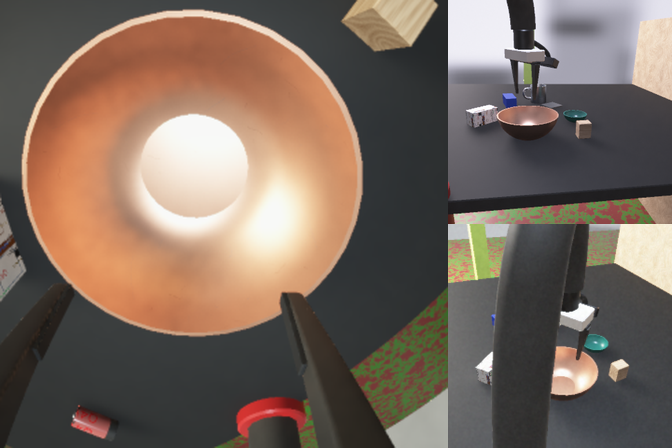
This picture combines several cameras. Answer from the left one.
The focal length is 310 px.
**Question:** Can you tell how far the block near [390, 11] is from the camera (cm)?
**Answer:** The depth is 12 centimeters.

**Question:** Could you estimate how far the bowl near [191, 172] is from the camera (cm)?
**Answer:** Looks like 21 centimeters.

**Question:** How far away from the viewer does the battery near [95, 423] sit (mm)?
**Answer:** The camera is 324 millimeters from the battery near [95, 423].

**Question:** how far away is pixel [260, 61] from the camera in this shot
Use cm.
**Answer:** The camera is 14 centimeters from pixel [260, 61].

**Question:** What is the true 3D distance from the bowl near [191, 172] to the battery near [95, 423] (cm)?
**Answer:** Roughly 36 centimeters.

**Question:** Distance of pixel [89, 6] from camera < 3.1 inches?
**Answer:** No

